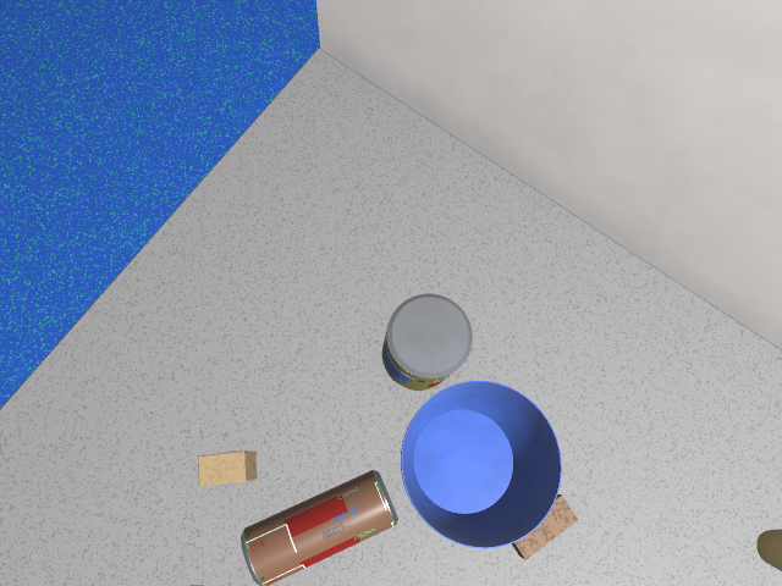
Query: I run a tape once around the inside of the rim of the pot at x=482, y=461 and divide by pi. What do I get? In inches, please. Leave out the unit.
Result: 5
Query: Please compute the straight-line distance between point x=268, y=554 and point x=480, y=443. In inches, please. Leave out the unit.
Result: 9
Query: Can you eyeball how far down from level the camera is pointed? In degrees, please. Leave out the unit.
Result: 75
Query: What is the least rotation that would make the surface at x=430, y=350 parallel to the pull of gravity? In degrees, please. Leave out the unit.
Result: 90
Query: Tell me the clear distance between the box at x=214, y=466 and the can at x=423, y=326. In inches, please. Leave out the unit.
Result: 6
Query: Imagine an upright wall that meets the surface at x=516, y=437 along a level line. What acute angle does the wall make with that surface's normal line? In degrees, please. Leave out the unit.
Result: 71
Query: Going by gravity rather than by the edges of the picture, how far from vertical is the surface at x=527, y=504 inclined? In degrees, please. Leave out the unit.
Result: 11
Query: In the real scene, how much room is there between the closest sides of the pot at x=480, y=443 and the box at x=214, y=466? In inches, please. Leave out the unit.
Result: 5
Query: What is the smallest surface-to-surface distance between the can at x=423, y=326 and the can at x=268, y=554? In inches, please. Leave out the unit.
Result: 3
